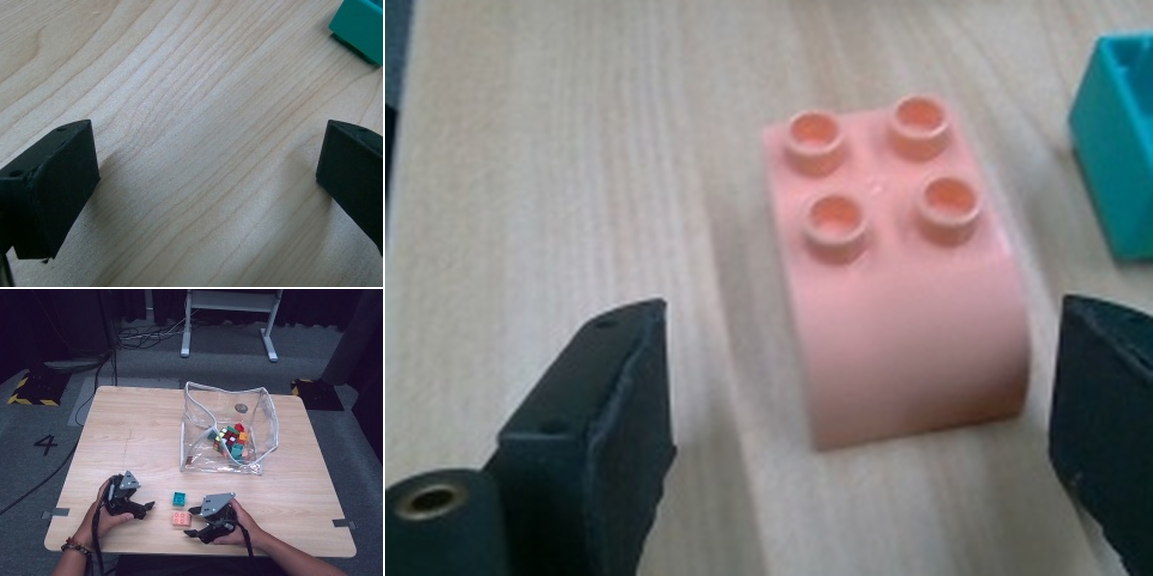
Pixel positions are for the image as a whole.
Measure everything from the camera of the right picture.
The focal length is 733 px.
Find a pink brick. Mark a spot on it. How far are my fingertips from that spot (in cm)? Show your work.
Where the fingertips would meet: pixel (861, 341), depth ≈ 11.2 cm
Pink brick: pixel (896, 276), depth ≈ 9.7 cm
Ahead = object depth - fingertip depth = 9.7 - 11.2 = -1.5 cm
Right of the fingertips ≈ 0.3 cm
Down from the fingertips ≈ -0.9 cm
Straight-line distance = √(ahead² + right² + down²) = √((-1.5)² + 0.3² + (-0.9)²) = 1.8 cm
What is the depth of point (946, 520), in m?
0.102
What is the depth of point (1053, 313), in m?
0.118
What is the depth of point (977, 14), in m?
0.156
